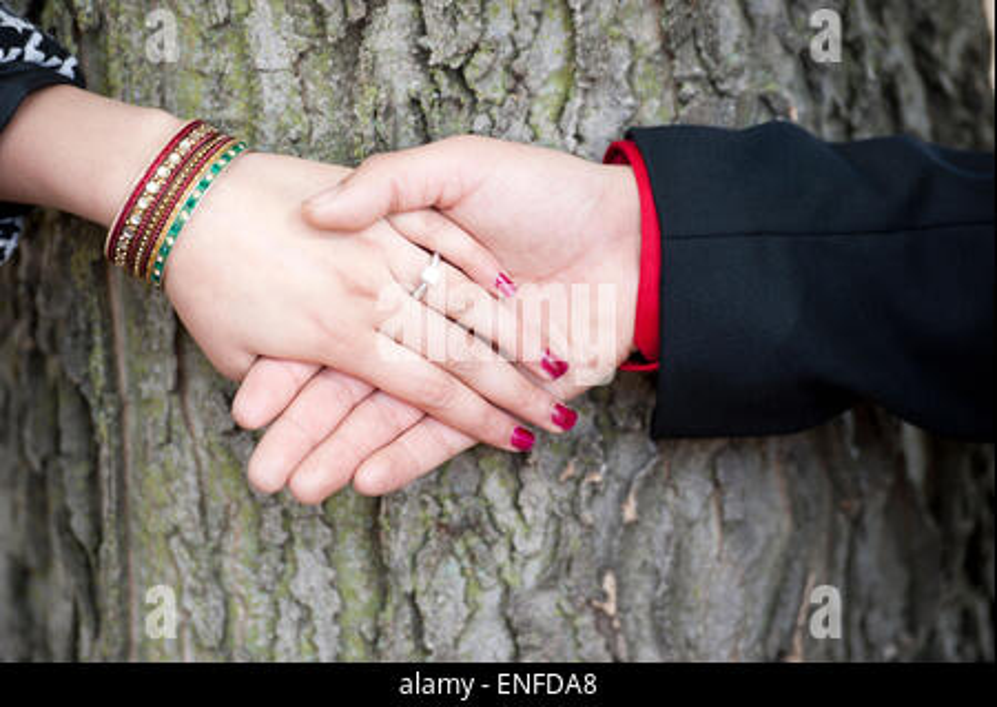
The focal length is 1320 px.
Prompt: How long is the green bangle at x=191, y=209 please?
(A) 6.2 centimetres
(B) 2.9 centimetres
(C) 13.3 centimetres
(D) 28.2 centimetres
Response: A

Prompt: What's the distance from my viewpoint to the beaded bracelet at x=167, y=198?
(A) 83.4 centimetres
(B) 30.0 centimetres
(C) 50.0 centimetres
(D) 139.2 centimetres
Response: C

